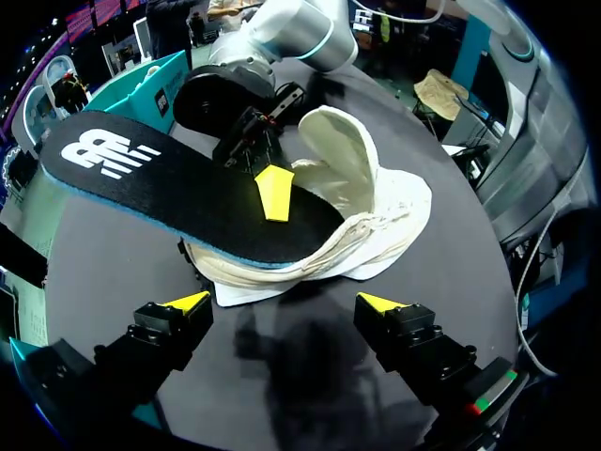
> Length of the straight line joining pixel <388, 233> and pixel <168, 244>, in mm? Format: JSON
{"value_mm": 256}
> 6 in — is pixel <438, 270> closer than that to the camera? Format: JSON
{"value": false}
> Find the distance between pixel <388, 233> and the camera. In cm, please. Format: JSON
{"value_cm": 17.2}
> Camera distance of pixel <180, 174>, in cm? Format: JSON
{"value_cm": 10.3}
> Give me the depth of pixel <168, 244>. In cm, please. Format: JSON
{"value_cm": 22.1}
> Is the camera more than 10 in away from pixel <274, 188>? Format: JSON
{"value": false}
